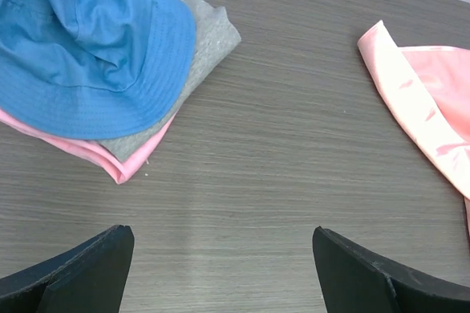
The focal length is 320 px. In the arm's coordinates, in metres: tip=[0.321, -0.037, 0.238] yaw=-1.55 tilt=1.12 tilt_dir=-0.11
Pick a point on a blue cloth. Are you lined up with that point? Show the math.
Blue cloth: at (77, 56)
Spot straight below the gripper: (171, 253)
Offset right in the picture ≈ -0.106 m
Offset up in the picture ≈ 0.187 m
Picture right, in the arm's axes = (cos(yaw), sin(yaw)) = (cos(-1.55), sin(-1.55)) = (0.021, -1.000)
Picture up, in the arm's axes = (-sin(yaw), cos(yaw)) = (1.000, 0.021)
Move = offset right × picture right + offset up × picture up = -0.106 × (0.021, -1.000) + 0.187 × (1.000, 0.021) = (0.185, 0.110) m
Goal = tip + move = (0.321, -0.037) + (0.185, 0.110) = (0.506, 0.073) m
Length of the move = √(0.185² + 0.110²) = 0.215 m
Lined up (within 0.02 m)? 0.215 ≥ 0.02, so no
